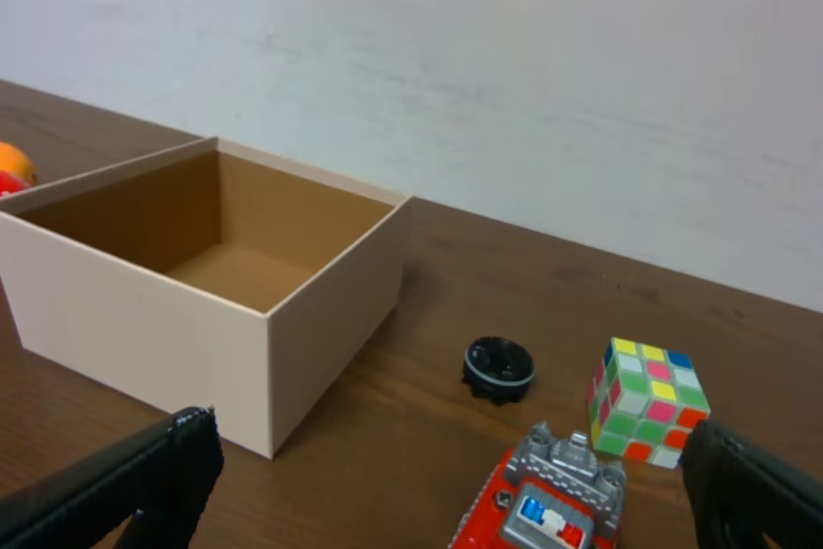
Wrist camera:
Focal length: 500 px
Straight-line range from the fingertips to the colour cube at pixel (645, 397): 0.242 metres.
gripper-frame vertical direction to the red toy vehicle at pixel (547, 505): Down.
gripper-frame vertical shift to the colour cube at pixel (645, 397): Down: 0.123 metres.
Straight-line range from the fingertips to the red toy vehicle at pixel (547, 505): 0.139 metres.
